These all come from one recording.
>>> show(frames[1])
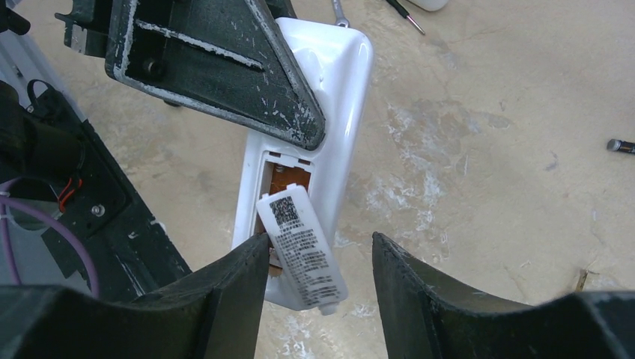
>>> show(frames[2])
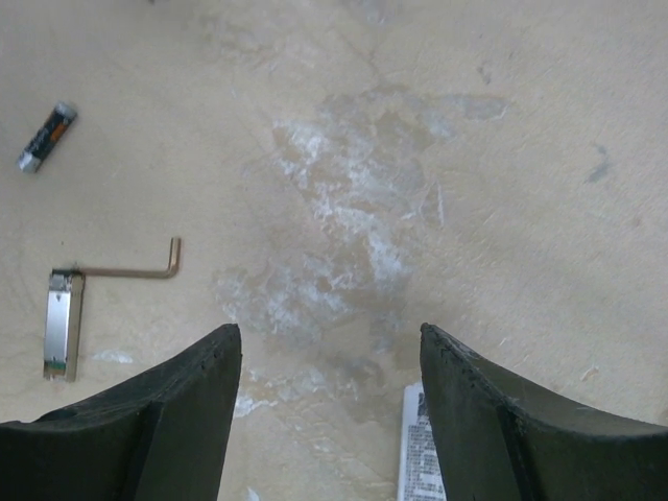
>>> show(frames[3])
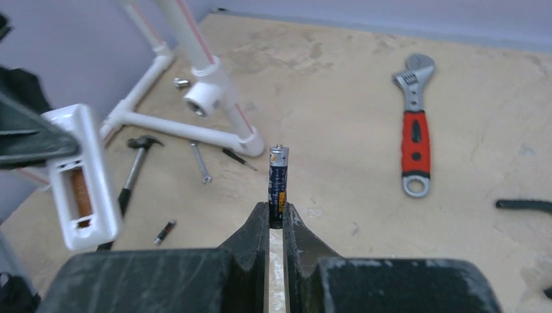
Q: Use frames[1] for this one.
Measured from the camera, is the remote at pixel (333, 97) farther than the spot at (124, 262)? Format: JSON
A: {"answer": false}
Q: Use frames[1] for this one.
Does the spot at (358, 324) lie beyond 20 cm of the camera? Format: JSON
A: {"answer": true}
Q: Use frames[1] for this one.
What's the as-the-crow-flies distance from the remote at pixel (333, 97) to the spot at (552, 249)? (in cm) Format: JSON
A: {"answer_cm": 26.8}
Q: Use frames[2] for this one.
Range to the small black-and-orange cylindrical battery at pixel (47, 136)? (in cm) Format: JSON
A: {"answer_cm": 24.8}
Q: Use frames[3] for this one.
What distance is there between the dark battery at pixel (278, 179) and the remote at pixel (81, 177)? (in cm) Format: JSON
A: {"answer_cm": 21.5}
